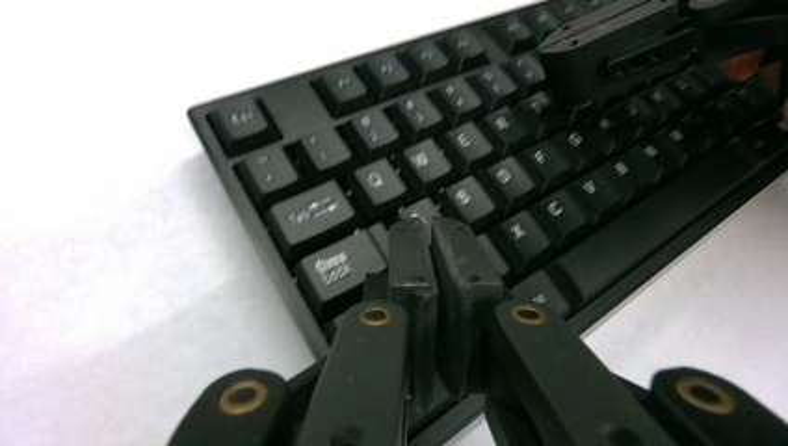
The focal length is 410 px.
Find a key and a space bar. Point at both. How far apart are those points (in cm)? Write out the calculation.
Key: pixel (311, 218), depth ≈ 12.1 cm
Space bar: pixel (586, 270), depth ≈ 13.2 cm
Gap in the image plane ≈ 9.0 cm
Depth gap = 13.2 − 12.1 = 1.1 cm
Distance = √(gap in the image plane² + depth gap²) = √(9.0² + 1.1²) = 9.1 cm
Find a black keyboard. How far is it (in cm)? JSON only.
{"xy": [422, 131], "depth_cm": 14.3}
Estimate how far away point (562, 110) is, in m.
0.161
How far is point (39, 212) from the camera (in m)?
0.127
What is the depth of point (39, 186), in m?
0.131
